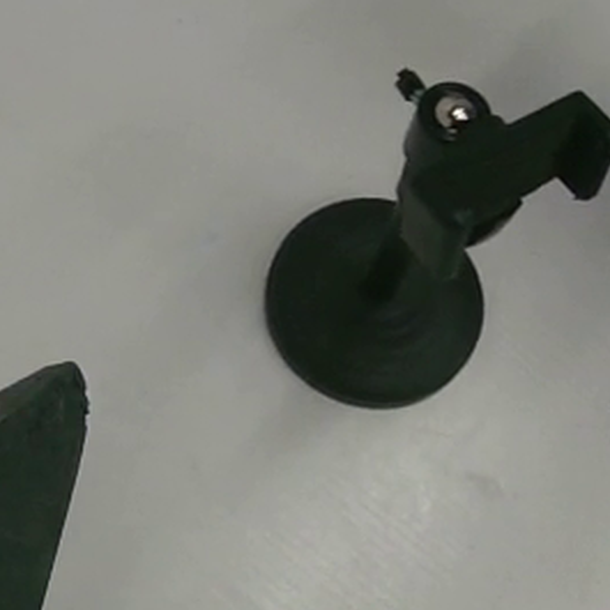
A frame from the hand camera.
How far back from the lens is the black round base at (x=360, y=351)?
It's roughly 0.443 metres from the lens.

